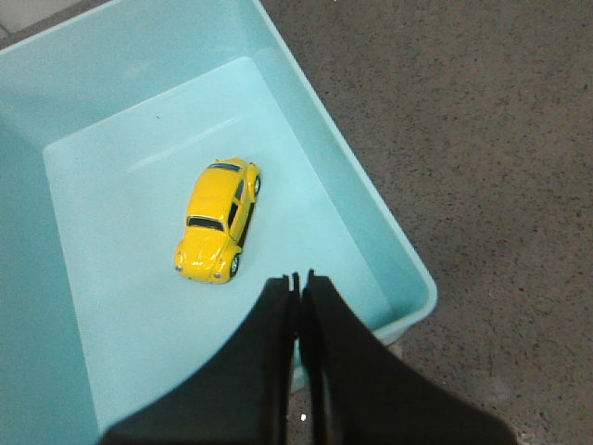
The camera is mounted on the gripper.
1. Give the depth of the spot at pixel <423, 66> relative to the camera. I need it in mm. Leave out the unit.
413
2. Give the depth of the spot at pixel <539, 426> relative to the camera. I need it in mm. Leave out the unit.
279
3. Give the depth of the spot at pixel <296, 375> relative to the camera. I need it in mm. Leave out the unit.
231
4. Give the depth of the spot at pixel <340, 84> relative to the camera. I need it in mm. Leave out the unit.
418
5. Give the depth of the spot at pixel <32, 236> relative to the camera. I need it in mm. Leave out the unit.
346
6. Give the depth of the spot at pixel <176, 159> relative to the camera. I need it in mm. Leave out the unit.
404
